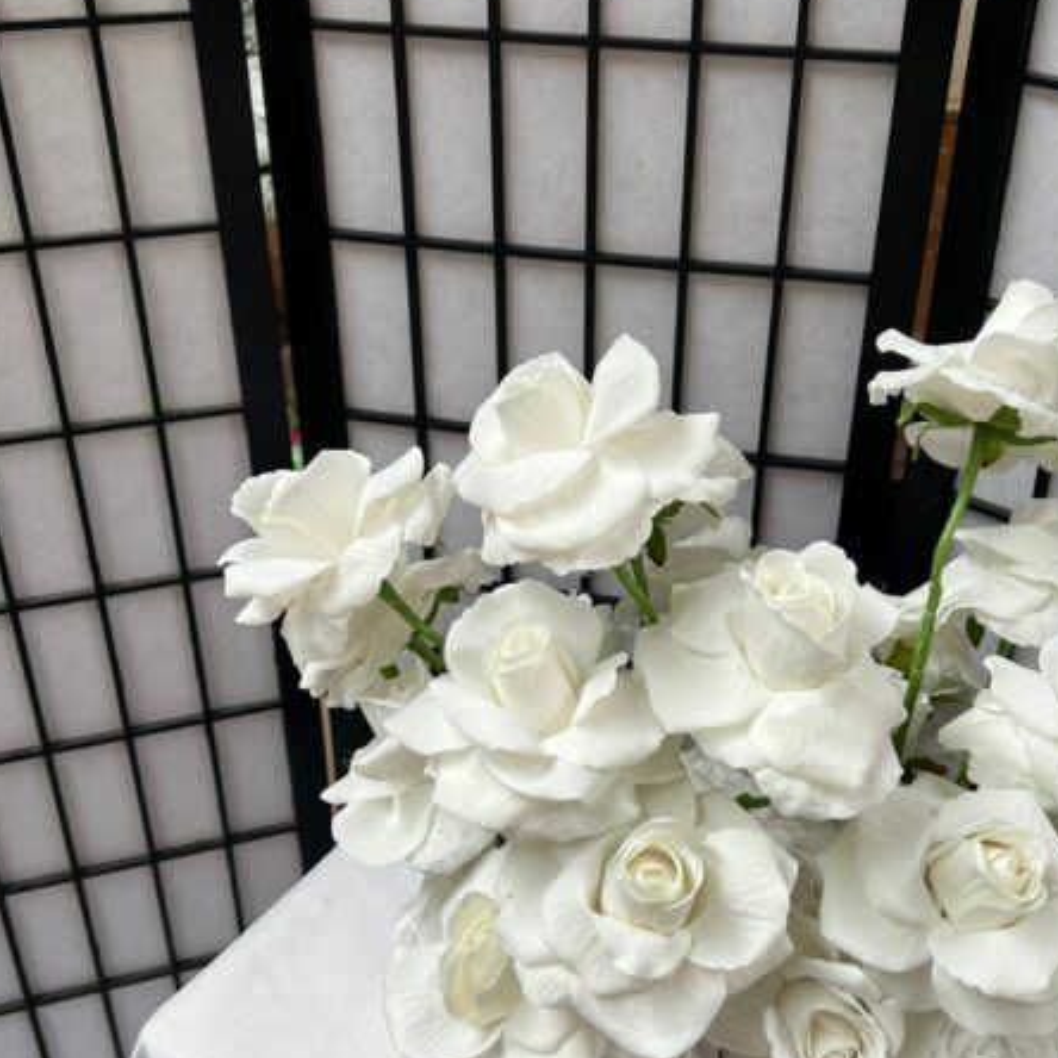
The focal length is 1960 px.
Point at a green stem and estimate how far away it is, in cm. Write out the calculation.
Location: (937, 582)
Endpoints: (899, 751), (978, 430)
Span in the image = √((978 - 899)² + (751 - 430)²) = 331 px
Real span ≈ 14.0 cm
Depth = focal length · real span / span in the image = 1960 · 14.0 / 331 = 82.9 cm
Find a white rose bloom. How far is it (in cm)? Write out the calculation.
Location: (651, 920)
Endpoints: (518, 966), (794, 870)
Span in the image = √((794 - 518)² + (966 - 870)²) = 292 px
Real span ≈ 11.5 cm
Depth = focal length · real span / span in the image = 1960 · 11.5 / 292 = 77.2 cm
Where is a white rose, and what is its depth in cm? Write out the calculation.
Location: (587, 461)
Endpoints: (458, 487), (720, 437)
Span in the image = √((720 - 458)² + (487 - 437)²) = 267 px
Real span ≈ 10.5 cm
Depth = focal length · real span / span in the image = 1960 · 10.5 / 267 = 77.1 cm
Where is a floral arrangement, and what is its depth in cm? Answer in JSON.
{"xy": [739, 763], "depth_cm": 75.7}
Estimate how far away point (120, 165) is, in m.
1.116
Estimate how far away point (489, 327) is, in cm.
116.0
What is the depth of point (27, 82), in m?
1.085
